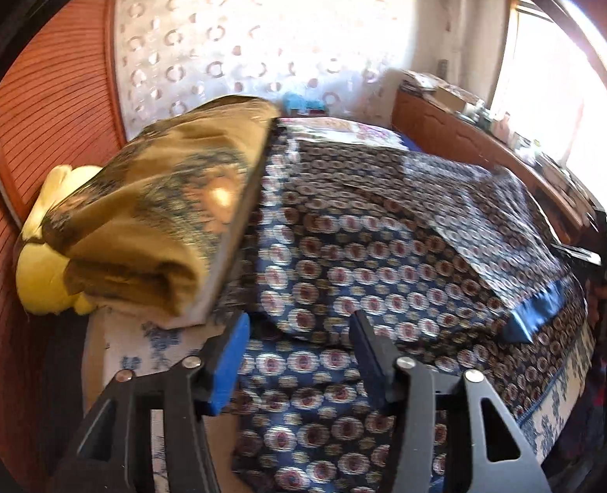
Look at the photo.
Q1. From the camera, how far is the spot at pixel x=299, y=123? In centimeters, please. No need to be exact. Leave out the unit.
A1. 114

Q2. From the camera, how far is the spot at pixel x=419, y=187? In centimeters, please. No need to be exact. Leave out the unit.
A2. 27

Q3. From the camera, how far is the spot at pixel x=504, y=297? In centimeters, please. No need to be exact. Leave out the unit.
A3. 16

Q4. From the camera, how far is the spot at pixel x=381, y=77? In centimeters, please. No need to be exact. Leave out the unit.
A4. 159

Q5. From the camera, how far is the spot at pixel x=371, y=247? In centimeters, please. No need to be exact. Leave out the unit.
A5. 19

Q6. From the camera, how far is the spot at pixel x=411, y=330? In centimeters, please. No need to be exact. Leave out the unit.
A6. 15

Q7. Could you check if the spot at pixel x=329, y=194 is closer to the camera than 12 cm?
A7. No.

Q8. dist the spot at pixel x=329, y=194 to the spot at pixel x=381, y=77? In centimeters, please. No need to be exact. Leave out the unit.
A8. 205

